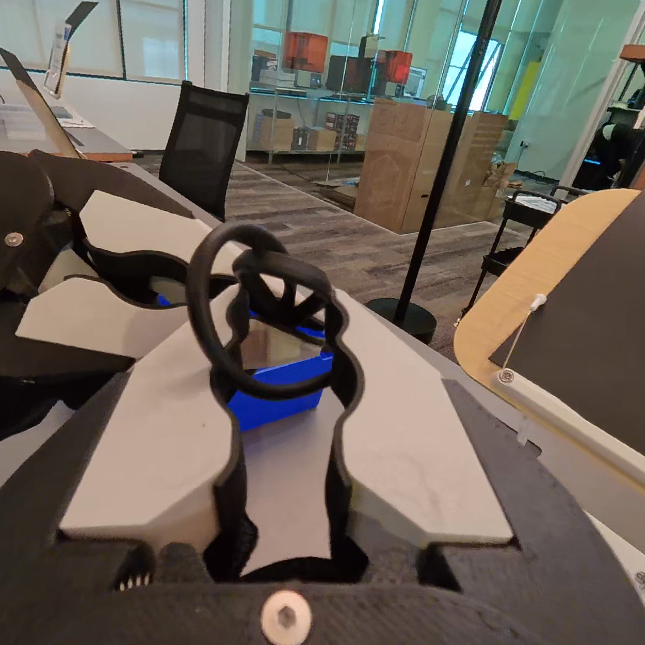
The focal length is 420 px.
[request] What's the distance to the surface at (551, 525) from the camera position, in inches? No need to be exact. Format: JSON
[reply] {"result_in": 3}
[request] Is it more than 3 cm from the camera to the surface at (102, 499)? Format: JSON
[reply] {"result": true}
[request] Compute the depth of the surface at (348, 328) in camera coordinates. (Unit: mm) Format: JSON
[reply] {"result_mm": 111}
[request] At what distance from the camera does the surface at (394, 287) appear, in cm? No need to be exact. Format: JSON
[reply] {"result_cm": 267}
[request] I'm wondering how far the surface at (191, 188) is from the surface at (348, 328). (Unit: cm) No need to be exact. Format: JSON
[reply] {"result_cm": 168}
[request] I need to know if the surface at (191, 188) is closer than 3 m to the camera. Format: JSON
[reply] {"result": true}
